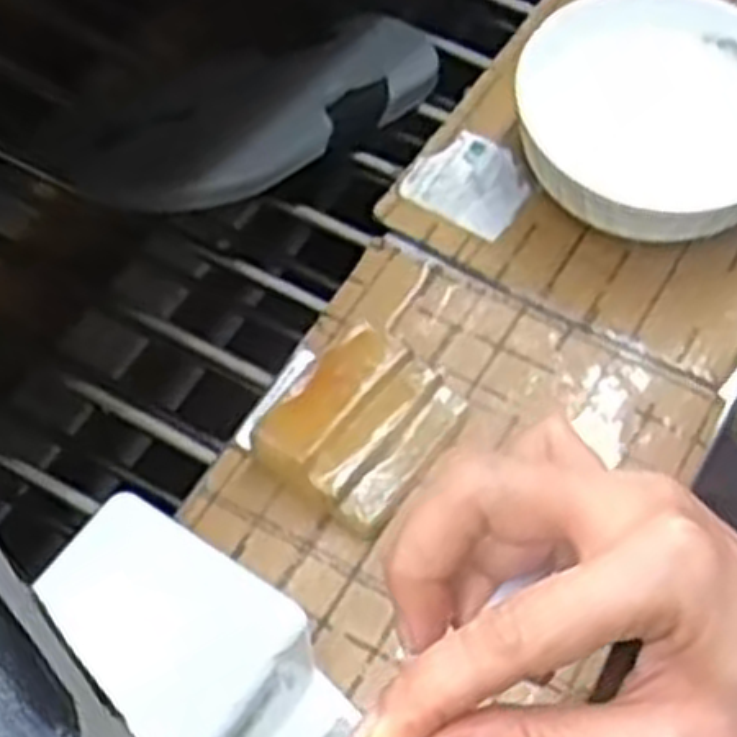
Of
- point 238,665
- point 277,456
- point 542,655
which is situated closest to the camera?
point 542,655

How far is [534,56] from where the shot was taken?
0.752m

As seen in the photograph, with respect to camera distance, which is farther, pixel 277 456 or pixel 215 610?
pixel 277 456

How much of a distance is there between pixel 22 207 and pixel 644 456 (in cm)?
76.4

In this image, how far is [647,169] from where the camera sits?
72.3 centimetres

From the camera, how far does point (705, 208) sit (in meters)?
0.701

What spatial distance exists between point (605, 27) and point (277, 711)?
47.6 cm

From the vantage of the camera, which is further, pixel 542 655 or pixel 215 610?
pixel 215 610

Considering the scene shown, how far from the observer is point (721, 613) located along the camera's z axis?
0.847 ft

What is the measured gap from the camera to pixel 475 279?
30.06 inches

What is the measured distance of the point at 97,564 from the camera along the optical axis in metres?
0.540

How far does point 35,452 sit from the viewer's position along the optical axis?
116.5cm

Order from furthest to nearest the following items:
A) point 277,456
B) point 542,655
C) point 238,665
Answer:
point 277,456 → point 238,665 → point 542,655

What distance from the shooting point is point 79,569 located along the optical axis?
1.768 ft

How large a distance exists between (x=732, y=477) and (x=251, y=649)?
496 millimetres

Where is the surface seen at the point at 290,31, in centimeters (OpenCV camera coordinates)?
(-6.6, -28.5, 104.2)

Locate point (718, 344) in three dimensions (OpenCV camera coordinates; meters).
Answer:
(0.209, -0.014, 0.730)

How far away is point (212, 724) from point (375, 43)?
0.554 metres

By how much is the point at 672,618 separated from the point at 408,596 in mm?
60

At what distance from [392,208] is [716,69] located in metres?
0.223

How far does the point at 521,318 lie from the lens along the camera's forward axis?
739 millimetres

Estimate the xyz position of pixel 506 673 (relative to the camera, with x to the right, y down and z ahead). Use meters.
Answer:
(0.029, 0.065, 0.255)
